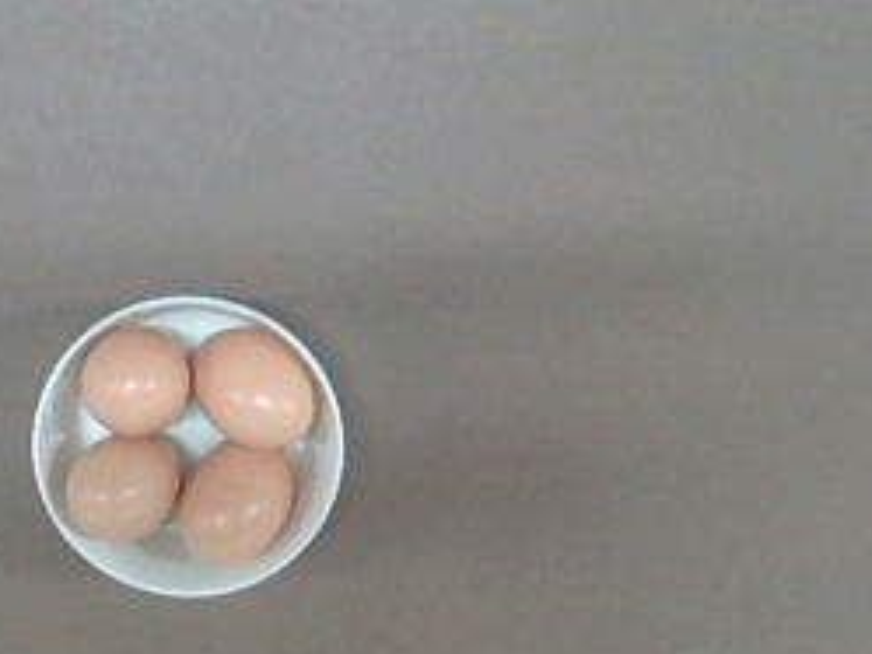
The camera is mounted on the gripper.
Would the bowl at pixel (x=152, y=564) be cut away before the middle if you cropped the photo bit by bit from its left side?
Yes
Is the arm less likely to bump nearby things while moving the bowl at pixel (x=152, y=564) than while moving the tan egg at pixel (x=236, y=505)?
No
